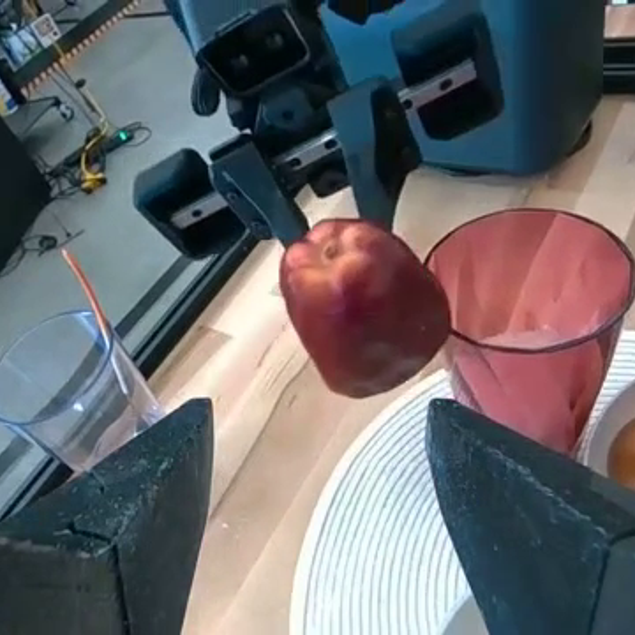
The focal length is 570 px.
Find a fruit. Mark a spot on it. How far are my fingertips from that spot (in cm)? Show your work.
Where the fingertips would meet: at (322, 423), depth: about 11.0 cm
Fruit: at (364, 297), depth: about 19.5 cm
Forward = object depth - fingertip depth = 19.5 - 11.0 = 8.5 cm
Right of the fingertips: about 2.2 cm
Down from the fingertips: about -2.8 cm
Distance = sqrt(forward^2 + right^2 + down^2) = sqrt(8.5^2 + 2.2^2 + (-2.8)^2) = 9.2 cm
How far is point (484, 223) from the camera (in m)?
0.284
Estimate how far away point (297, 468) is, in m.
0.412
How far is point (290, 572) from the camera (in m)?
0.365
